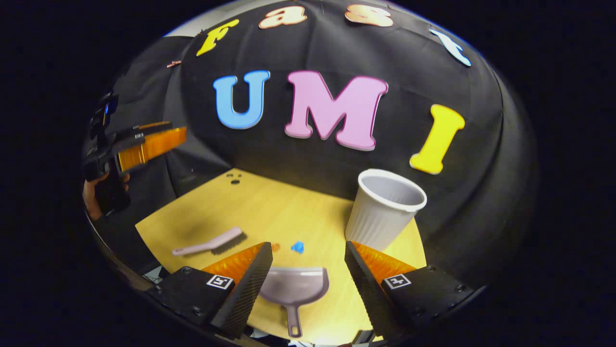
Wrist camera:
> Can you tell how far pixel x=380, y=135 is from the camera? Give it in mm. A rough figure will do. Tell me briefly.
It's about 344 mm away.
> Need depth of pixel x=426, y=124 from the camera. Give it in mm. A rough figure will do. Tell me briefly.
Around 277 mm.
> Pixel x=353, y=66 is less than 200 mm from camera, true?
nope
> Distance, pixel x=425, y=186 to pixel x=426, y=124? Give it in mm. A rough figure will do. Tell me briefly.
Straight line: 204 mm.
> Need depth of pixel x=425, y=186 from the camera. Give it in mm. A rough figure will do. Tell me briefly.
Looks like 358 mm.
> Taking 100 mm as the threshold, is pixel x=281, y=69 beyond it from the camera?
yep
